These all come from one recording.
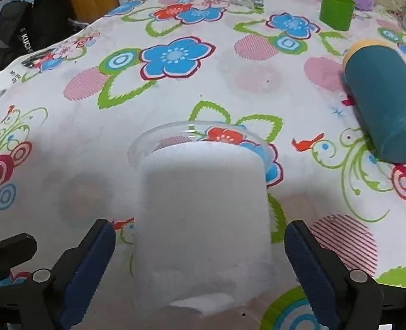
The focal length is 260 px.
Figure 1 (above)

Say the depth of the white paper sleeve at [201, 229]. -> 92 millimetres
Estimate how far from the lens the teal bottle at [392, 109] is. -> 146 millimetres
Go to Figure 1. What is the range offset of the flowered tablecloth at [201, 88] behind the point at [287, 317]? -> 113 millimetres
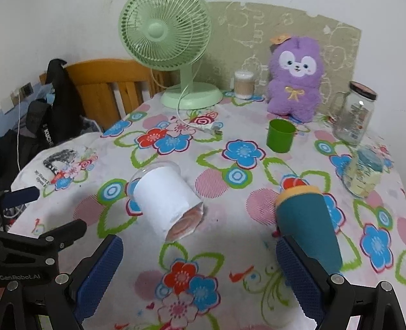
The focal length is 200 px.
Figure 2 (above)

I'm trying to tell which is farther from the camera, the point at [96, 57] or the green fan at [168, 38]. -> the point at [96, 57]
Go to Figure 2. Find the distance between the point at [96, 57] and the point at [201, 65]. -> 485 millimetres
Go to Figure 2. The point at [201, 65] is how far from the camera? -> 572 millimetres
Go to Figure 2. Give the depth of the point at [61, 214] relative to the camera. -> 261 millimetres
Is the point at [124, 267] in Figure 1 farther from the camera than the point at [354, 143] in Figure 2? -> nope
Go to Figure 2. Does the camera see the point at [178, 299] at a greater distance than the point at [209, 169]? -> nope
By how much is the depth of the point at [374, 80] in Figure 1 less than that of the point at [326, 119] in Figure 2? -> 302 millimetres
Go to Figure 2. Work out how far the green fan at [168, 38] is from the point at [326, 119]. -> 445 millimetres
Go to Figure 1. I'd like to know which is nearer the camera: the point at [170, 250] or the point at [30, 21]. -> the point at [170, 250]
